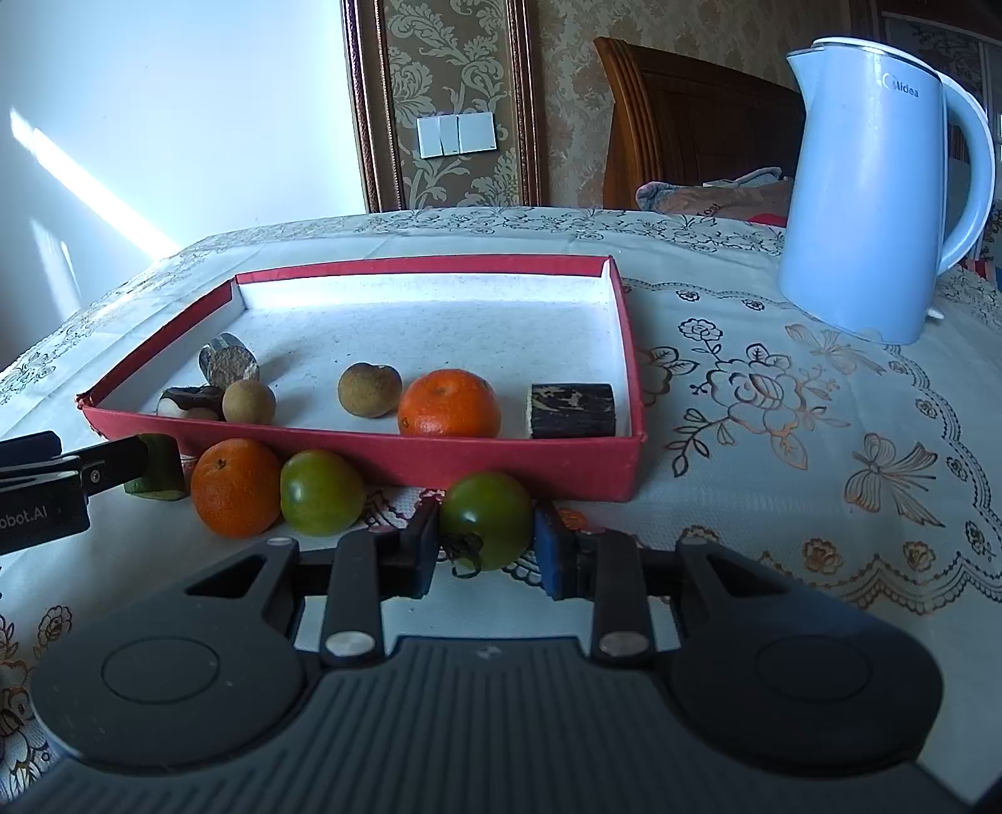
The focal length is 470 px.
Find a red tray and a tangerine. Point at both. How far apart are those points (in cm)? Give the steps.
Red tray: at (438, 461), depth: about 17.2 cm
Tangerine: at (449, 404), depth: about 18.4 cm
Difference in the image plane: about 2.1 cm
Depth difference = 18.4 - 17.2 = 1.2 cm
Distance = sqrt(difference in the image plane^2 + depth difference^2) = sqrt(2.1^2 + 1.2^2) = 2.4 cm
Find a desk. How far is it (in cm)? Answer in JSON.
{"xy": [782, 451], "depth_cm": 18.6}
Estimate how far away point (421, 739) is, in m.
0.040
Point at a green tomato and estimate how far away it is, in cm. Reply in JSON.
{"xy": [322, 493], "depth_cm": 16.0}
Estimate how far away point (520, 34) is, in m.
0.814
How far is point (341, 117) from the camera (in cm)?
78.7
